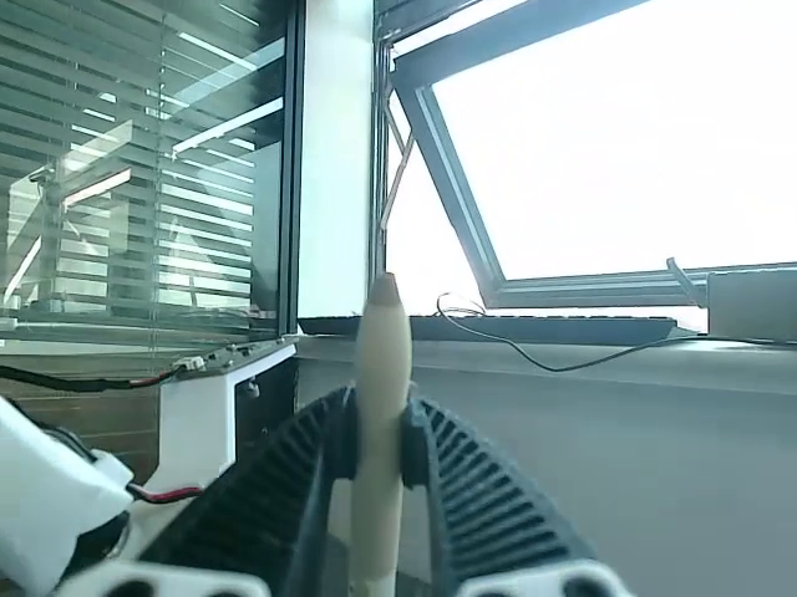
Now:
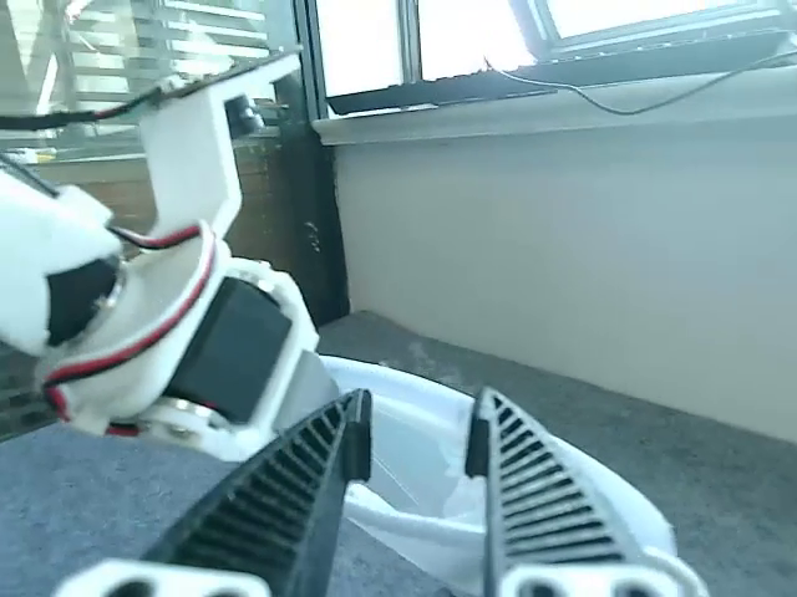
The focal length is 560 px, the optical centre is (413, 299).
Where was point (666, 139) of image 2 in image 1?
[588, 393]
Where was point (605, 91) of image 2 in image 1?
[537, 348]
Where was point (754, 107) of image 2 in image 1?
[656, 378]
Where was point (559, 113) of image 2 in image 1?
[499, 360]
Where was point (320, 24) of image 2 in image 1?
[300, 254]
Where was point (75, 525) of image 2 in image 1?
out of view
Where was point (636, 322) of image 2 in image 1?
hidden
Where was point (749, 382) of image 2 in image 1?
out of view
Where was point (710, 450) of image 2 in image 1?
out of view
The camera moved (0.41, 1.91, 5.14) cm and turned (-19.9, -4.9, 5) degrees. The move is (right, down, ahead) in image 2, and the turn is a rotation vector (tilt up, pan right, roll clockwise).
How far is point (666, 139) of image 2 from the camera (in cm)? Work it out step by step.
In image 1: (588, 393)
Lens distortion: small
With the camera's turn undone = (588, 393) rotated by (19.9, 4.9, -5) degrees = (643, 178)
Disparity in y = 178 − 139 = 39 px
Pixels from centre = 178 − 299 = -121 px
Depth = (focal length × move down − pixels from centre × move ahead) / disparity = (560 × 1.91 − (-121) × 5.14) / 39 = (1069.6 − (-621.94)) / 39 = 1691.54 / 39 = 43.4 cm
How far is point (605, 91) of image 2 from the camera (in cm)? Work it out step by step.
In image 1: (537, 348)
Lens distortion: small
With the camera's turn undone = (537, 348) rotated by (19.9, 4.9, -5) degrees = (589, 135)
Disparity in y = 135 − 91 = 44 px
Pixels from centre = 135 − 299 = -164 px
Depth = (focal length × move down − pixels from centre × move ahead) / disparity = (560 × 1.91 − (-164) × 5.14) / 44 = (1069.6 − (-842.96)) / 44 = 1912.56 / 44 = 43.5 cm
